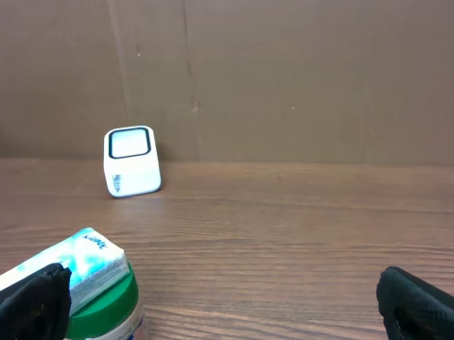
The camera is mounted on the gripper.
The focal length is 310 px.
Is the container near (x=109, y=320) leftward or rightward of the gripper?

My answer: left.

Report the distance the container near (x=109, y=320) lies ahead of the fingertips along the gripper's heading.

I'd say 0.083 metres.

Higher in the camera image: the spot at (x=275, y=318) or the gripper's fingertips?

The gripper's fingertips are higher in the camera image.

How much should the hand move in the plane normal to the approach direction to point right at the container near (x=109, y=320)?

You'd move 0.090 metres to the left and 0.122 metres down.

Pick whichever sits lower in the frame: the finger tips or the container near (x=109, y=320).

The container near (x=109, y=320) is lower in the frame.

